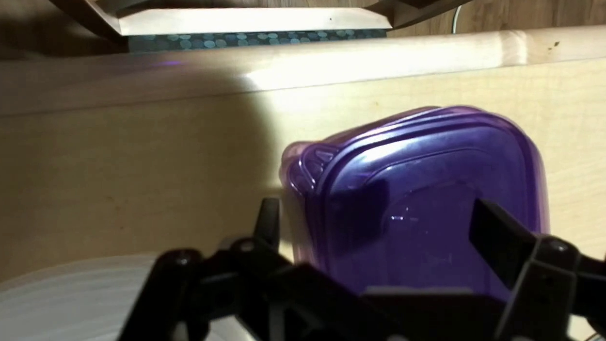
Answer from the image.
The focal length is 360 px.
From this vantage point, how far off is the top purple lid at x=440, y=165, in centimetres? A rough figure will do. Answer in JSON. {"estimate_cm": 23}
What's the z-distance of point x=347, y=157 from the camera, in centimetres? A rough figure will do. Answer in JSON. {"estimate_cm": 21}
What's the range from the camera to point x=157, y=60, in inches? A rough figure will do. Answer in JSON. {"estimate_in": 8}
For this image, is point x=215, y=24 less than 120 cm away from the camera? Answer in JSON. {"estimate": true}
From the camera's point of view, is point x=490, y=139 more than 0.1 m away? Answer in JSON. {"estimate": true}
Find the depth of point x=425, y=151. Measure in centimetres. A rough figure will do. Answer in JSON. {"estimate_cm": 22}
